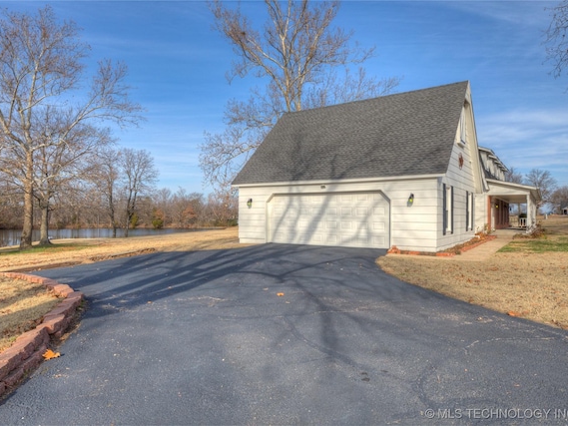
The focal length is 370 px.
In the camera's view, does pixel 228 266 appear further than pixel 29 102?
No

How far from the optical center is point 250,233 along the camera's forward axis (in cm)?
1557

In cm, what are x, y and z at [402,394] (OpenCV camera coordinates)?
(91, 138, 281)

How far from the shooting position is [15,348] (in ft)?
11.6

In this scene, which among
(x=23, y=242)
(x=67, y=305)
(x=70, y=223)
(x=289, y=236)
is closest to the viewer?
(x=67, y=305)

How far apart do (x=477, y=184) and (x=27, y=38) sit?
69.8 feet

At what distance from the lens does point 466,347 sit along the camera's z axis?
3.70 m

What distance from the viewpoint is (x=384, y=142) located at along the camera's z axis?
536 inches

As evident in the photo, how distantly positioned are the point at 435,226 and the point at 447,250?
46.0 inches

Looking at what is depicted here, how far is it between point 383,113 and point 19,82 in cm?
1595

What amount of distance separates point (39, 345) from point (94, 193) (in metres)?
15.4

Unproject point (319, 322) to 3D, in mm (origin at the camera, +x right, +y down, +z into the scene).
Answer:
(443, 1350, 4550)

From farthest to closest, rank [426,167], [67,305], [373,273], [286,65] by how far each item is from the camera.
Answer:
1. [286,65]
2. [426,167]
3. [373,273]
4. [67,305]

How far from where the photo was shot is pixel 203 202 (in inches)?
2377

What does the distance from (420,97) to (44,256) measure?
1568cm

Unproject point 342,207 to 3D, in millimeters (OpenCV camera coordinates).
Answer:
(2159, -221, 13529)

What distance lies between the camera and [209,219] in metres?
54.7

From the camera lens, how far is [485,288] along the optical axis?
6.39 m

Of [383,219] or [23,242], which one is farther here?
[23,242]

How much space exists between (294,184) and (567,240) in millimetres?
11919

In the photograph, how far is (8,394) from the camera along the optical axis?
296 centimetres

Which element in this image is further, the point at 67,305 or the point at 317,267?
the point at 317,267

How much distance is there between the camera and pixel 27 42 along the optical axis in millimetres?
16279
